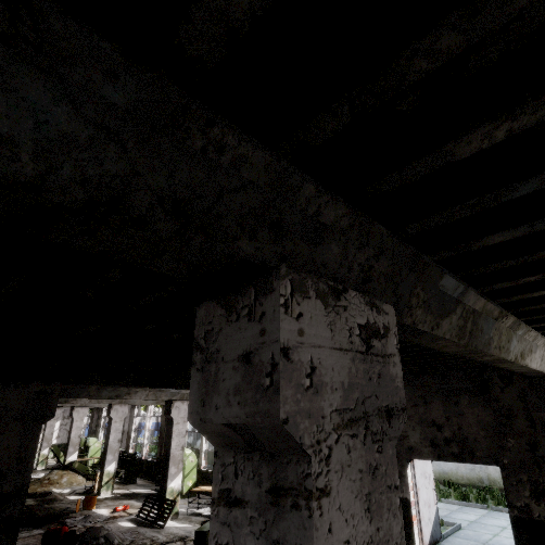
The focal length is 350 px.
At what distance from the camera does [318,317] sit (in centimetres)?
132

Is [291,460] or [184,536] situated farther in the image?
[184,536]

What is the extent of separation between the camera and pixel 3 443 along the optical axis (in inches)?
203

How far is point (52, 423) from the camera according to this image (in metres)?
25.3

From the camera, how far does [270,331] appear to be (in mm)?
1188

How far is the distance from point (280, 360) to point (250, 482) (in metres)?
0.52

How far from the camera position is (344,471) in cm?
118

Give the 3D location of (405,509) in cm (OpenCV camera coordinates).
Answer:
(369, 660, 918)

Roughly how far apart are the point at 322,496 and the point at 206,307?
33.5 inches

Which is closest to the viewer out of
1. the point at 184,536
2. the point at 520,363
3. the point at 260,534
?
the point at 260,534

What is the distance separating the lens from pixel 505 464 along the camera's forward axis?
784 cm

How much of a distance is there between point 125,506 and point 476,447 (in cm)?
1274

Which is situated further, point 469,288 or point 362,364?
point 469,288

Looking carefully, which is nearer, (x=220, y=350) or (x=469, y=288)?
(x=220, y=350)

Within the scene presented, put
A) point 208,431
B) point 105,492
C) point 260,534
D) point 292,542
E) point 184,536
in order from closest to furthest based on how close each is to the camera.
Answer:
point 292,542
point 260,534
point 208,431
point 184,536
point 105,492

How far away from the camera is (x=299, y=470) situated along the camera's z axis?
3.65ft

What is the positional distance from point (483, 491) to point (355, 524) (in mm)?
19099

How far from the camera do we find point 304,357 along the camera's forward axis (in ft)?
3.94

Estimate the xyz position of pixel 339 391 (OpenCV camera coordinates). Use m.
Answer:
(0.25, 0.45, 1.28)

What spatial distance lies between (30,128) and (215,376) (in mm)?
961

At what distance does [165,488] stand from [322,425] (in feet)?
44.9

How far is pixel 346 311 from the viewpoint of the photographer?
146 cm

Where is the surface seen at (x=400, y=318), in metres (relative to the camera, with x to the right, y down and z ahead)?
(0.78, 0.29, 2.06)
